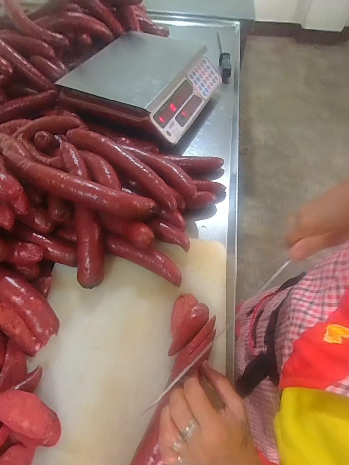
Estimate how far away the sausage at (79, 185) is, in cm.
39.2
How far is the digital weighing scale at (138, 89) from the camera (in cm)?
65.9
